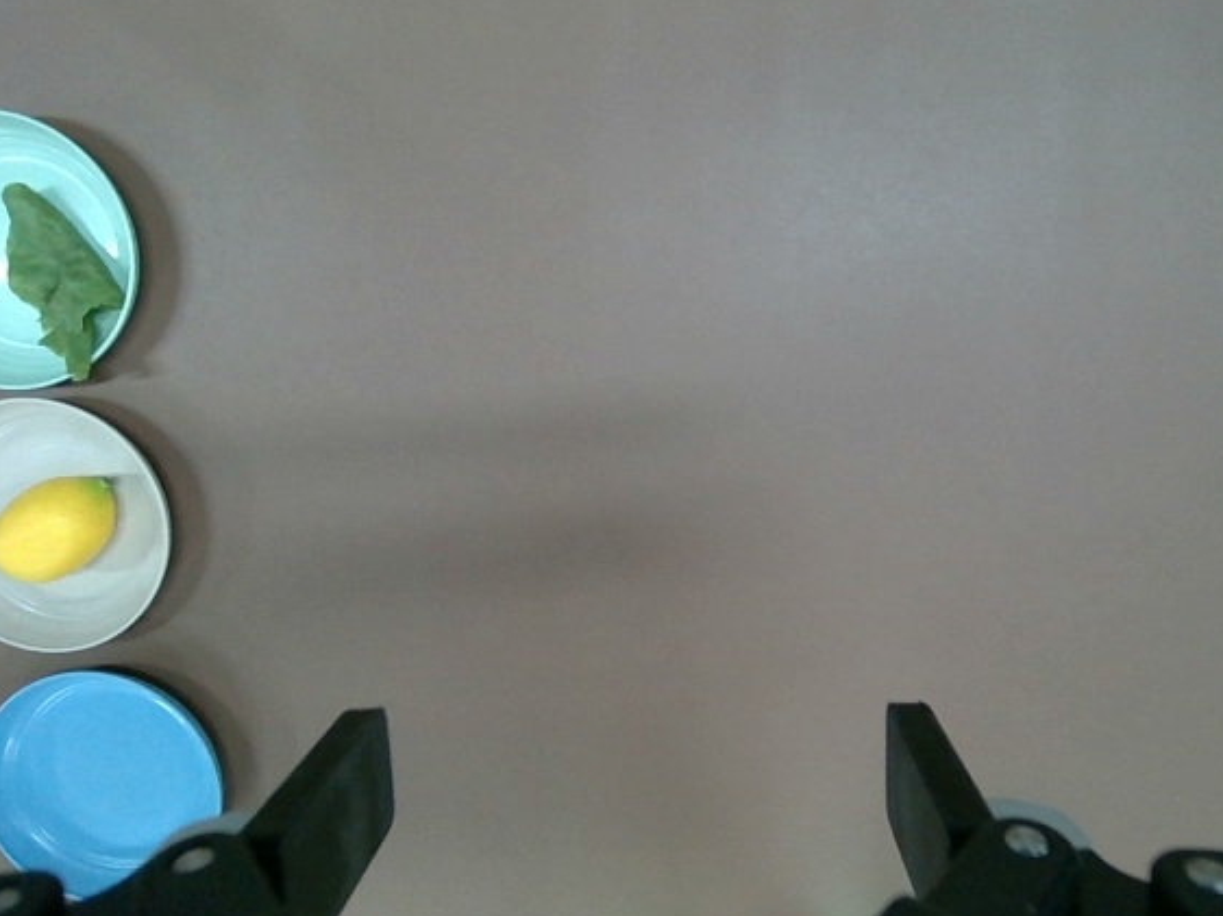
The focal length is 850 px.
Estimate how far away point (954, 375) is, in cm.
60.5
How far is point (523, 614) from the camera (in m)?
0.648
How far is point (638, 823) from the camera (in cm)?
66.9
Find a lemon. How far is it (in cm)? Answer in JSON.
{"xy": [55, 527], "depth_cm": 59.3}
